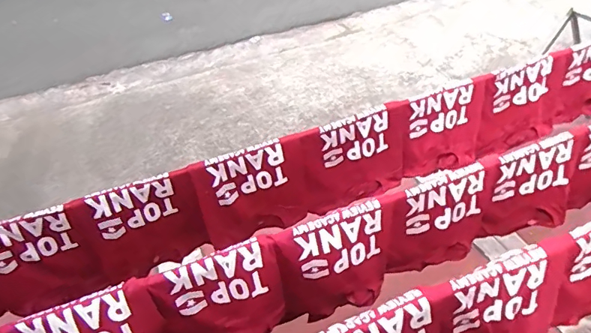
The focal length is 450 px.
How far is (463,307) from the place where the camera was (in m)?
0.968

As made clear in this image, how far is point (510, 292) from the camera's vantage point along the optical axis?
99.4 centimetres

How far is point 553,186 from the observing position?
131.4cm

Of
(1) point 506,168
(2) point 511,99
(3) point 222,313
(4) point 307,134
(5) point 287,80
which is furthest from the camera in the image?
(5) point 287,80

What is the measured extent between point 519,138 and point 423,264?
28.57 inches

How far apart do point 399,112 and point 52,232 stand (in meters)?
1.089

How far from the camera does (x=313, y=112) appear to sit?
2567 mm

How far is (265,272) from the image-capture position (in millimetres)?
1096

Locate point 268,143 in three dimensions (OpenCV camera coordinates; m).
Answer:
(-0.080, -0.069, 1.351)

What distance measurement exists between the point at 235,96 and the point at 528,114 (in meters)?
1.690

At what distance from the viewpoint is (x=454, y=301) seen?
0.956 m

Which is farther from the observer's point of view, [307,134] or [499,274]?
[307,134]

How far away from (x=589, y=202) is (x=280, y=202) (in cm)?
101.0

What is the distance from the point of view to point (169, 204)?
52.69 inches

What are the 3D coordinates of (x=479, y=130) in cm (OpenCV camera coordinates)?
(67.3, -13.3, 163.9)

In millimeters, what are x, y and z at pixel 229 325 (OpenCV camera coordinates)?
(-168, 403, 1138)

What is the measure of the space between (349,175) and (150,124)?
56.65 inches

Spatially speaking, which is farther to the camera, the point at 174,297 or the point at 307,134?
the point at 307,134

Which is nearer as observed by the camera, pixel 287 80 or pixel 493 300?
pixel 493 300

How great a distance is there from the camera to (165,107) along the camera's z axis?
2.701 m

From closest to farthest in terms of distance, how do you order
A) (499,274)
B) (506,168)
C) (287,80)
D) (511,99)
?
1. (499,274)
2. (506,168)
3. (511,99)
4. (287,80)

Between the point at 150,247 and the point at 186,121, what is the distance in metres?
1.284

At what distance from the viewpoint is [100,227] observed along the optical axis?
49.96 inches
